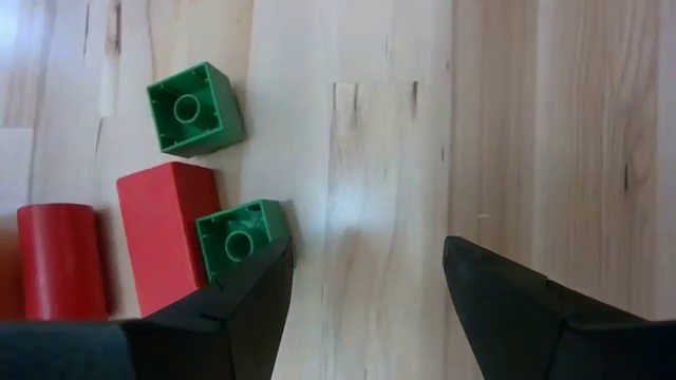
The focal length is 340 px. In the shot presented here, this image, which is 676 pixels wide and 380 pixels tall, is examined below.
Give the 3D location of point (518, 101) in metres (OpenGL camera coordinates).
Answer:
(0.075, 0.039, -0.143)

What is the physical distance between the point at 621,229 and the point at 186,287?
6.88 inches

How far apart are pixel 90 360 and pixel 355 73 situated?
147 mm

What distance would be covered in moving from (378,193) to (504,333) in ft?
0.28

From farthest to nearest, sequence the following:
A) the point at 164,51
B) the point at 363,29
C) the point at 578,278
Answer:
the point at 164,51
the point at 363,29
the point at 578,278

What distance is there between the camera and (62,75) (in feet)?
0.63

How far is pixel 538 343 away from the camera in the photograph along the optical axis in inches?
2.51

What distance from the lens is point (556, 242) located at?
13.8 cm

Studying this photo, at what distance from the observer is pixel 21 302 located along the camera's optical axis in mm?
161

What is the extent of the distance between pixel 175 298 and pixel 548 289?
0.13 m

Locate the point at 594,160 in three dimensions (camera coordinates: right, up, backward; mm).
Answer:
(102, 13, -136)

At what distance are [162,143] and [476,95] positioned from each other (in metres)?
0.14

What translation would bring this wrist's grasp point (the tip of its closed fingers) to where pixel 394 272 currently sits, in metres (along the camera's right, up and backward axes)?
(0.013, -0.016, -0.040)

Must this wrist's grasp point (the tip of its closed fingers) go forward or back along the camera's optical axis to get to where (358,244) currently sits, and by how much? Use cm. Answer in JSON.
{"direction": "forward", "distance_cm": 4.4}

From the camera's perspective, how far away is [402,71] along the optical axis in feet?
0.51

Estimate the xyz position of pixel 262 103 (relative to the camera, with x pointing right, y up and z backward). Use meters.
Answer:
(-0.038, 0.044, -0.166)

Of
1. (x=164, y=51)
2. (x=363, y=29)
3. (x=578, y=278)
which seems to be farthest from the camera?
(x=164, y=51)

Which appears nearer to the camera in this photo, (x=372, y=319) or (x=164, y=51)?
(x=372, y=319)

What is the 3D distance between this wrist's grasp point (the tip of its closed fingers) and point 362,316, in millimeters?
55

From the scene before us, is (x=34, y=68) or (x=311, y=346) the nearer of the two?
(x=311, y=346)

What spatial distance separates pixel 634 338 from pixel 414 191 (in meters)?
0.11

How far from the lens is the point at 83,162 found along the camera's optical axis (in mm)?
186

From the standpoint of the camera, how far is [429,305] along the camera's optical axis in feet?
0.48

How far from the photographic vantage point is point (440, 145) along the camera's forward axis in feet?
0.49

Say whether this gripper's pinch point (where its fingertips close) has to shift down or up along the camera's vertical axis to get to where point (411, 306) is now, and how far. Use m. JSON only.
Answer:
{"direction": "down", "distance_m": 0.030}

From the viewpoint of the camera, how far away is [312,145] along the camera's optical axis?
0.526ft
